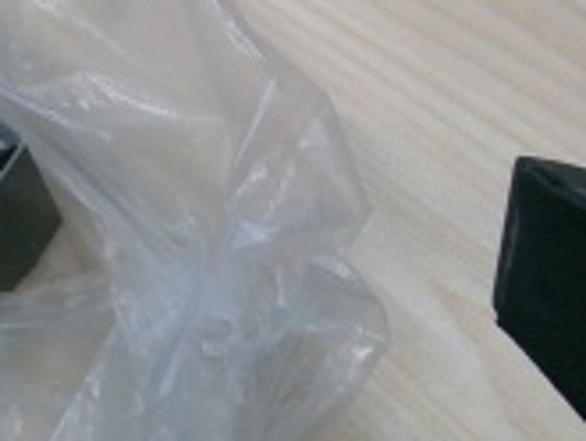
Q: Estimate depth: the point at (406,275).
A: 0.219m
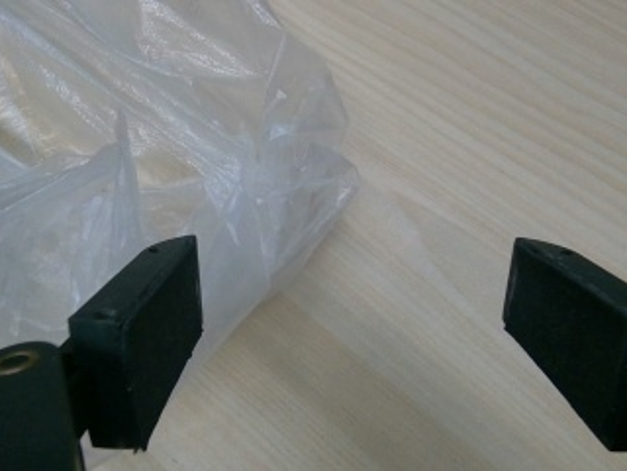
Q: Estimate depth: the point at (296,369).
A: 0.177m
